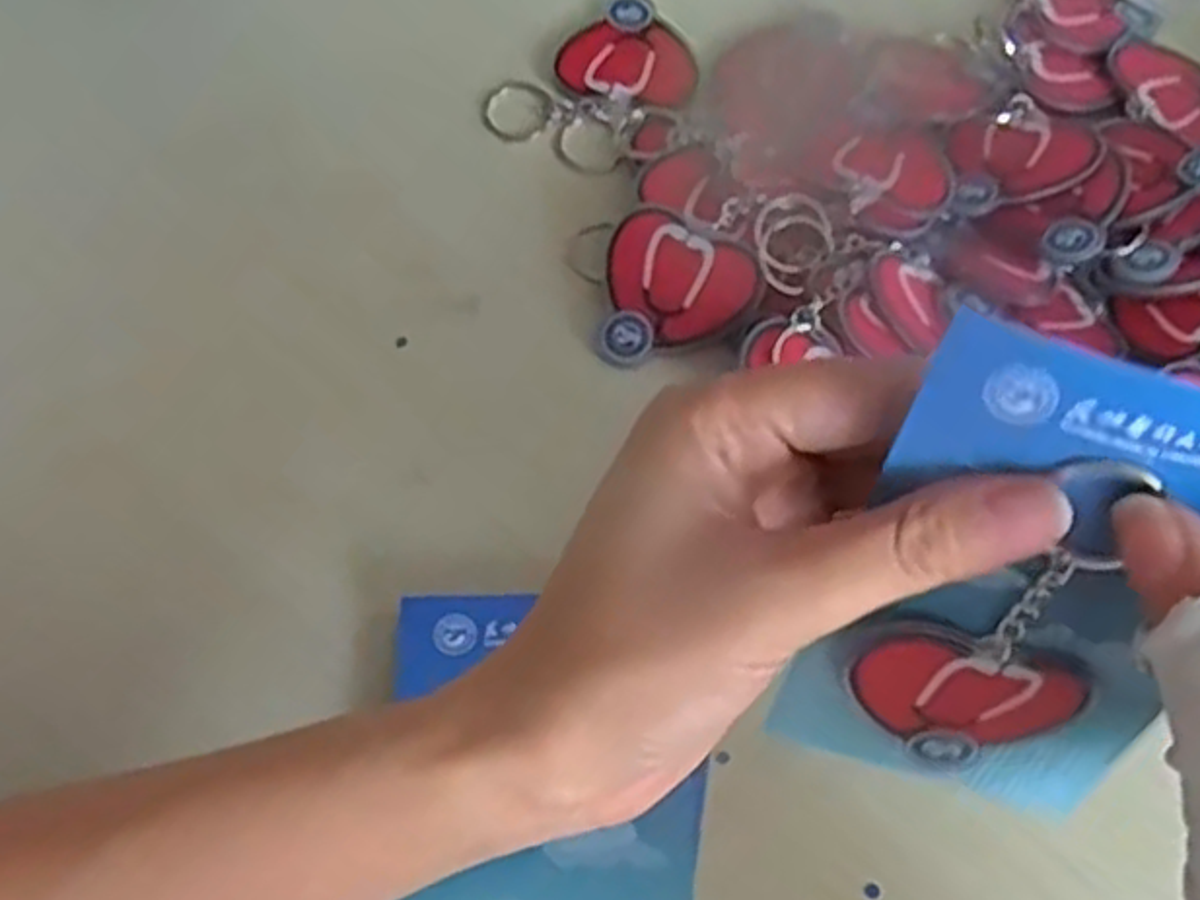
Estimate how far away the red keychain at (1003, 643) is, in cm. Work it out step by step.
Edge pixels: (894, 733), (1161, 481)
Real span ≈ 7.6 cm
Span in pixels = √((1161 − 894)² + (733 − 481)²) = 367 px
Focal length ≈ 1150 px
Depth = focal length × real span ÷ span in pixels = 1150 × 7.6 ÷ 367 = 23.8 cm
